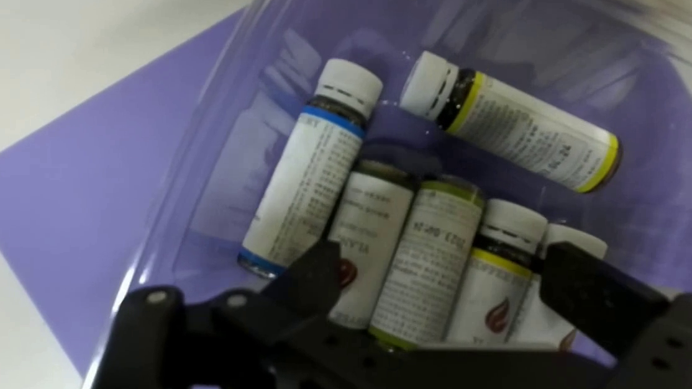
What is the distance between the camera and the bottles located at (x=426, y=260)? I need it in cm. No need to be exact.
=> approx. 15 centimeters
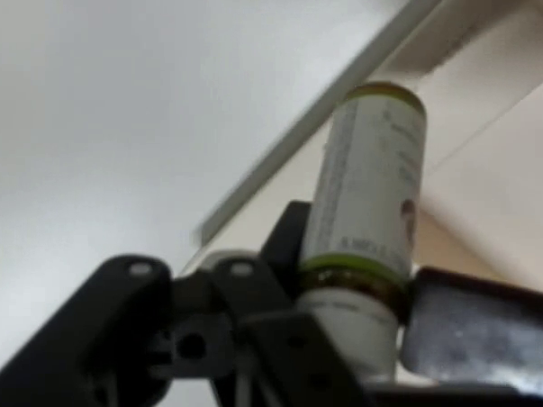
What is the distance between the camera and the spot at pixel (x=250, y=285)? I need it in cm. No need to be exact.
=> approx. 12 centimeters
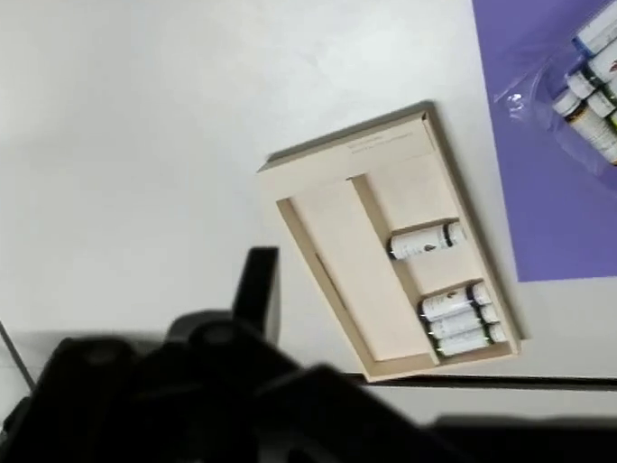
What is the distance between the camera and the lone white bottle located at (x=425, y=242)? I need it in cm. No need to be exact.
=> approx. 66 centimeters
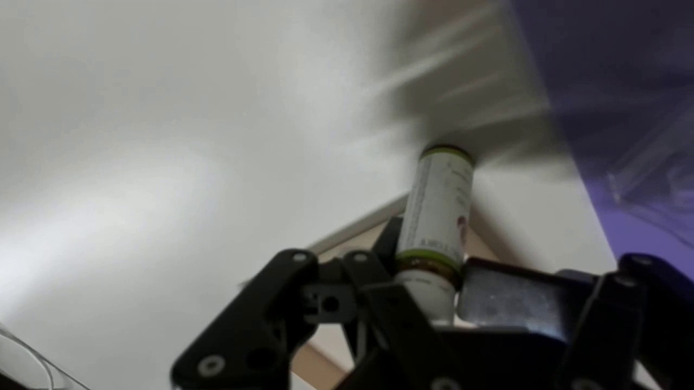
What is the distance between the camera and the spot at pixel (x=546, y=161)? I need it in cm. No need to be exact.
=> approx. 16 centimeters
